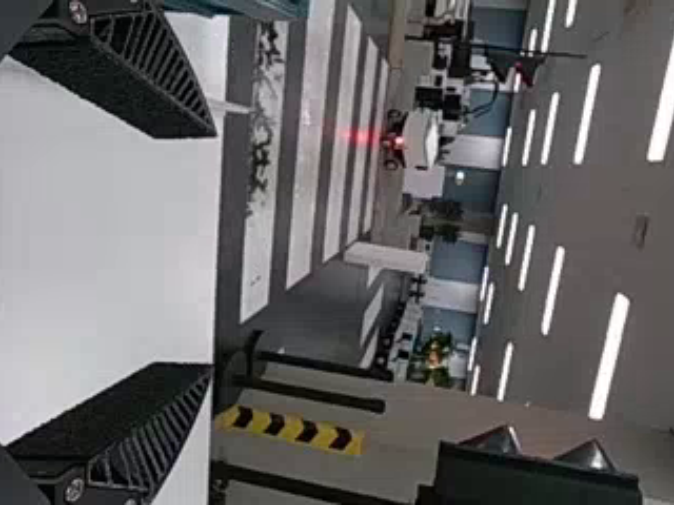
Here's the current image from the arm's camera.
### From the camera, how far is pixel <236, 434>?
A: 5.25 metres
B: 2.58 metres
B

### From the camera, how far is pixel <605, 459>?
A: 1.08 metres
B: 2.64 metres
C: 1.69 metres
C

### From the camera, how far is pixel <13, 148>?
A: 0.12 metres
B: 0.37 metres
C: 0.21 metres
B

### From the camera, how far is pixel <590, 421>?
A: 0.65 metres
B: 2.77 metres
C: 1.34 metres
B

### From the camera, how far is pixel <544, 390>?
A: 8.27 metres
B: 16.69 metres
C: 11.75 metres
D: 5.83 metres
D

### From the camera, how far is pixel <504, 106>?
A: 5.09 metres
B: 3.15 metres
C: 13.27 metres
D: 8.22 metres
C

